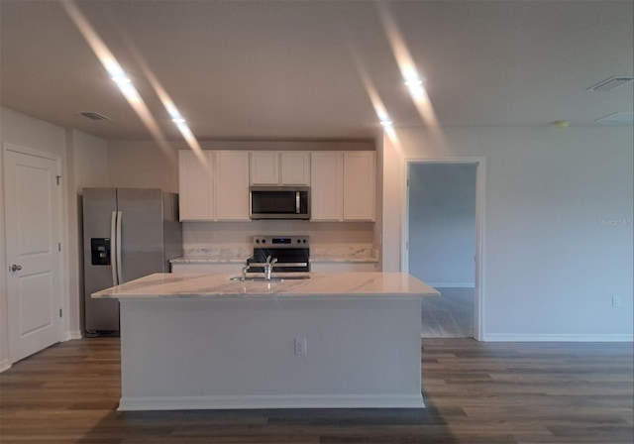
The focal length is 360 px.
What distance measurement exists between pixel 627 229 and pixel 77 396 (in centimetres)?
544

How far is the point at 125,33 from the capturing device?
1.88 meters

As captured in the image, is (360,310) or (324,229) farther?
(324,229)

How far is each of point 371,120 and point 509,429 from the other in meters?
2.80

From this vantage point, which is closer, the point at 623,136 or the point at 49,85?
the point at 49,85

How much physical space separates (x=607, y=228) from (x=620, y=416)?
2.20 meters

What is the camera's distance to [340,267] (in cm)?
428

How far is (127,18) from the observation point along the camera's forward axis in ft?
5.71

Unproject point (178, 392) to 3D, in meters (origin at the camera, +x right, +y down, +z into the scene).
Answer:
(-0.97, 1.20, 2.53)

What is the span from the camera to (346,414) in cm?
244

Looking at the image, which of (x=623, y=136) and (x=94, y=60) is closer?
(x=94, y=60)

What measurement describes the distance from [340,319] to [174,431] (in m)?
1.27

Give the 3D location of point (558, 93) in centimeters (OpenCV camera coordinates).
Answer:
(190, -101, 283)

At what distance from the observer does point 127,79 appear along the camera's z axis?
8.33 feet

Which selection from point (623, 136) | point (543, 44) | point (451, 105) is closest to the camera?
point (543, 44)

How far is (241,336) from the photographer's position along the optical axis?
254 cm

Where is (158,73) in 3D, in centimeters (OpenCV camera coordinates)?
(-107, -100, 242)

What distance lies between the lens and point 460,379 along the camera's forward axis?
299 cm

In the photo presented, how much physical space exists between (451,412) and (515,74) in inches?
93.0

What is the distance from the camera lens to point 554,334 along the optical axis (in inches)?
154

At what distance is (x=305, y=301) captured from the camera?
8.38 ft

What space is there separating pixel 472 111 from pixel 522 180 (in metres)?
1.15

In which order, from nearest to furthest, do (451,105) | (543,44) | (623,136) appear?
(543,44), (451,105), (623,136)
